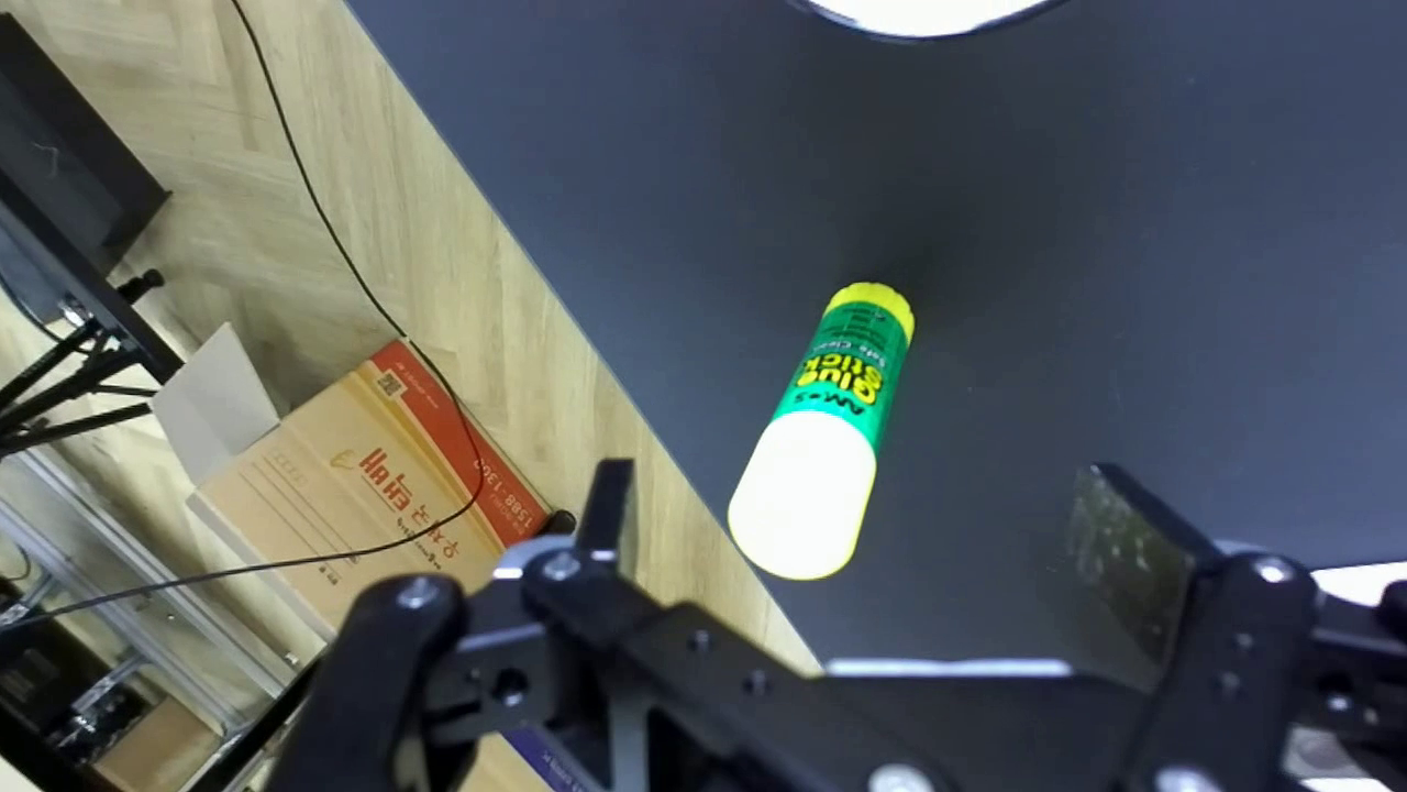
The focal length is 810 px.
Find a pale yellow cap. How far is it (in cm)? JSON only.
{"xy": [862, 293], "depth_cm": 26.1}
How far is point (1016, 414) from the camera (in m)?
0.275
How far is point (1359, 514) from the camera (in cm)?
25.5
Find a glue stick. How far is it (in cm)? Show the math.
Pixel: (808, 474)
Endpoints: (774, 413), (879, 444)
Size in the image = sqrt((879 - 774)^2 + (444 - 413)^2) = 109 px
Physical size: about 2.7 cm
Distance from the camera = focal length * physical size / size in the image = 810 * 2.7 / 109 = 20.1 cm
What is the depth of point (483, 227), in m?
1.189
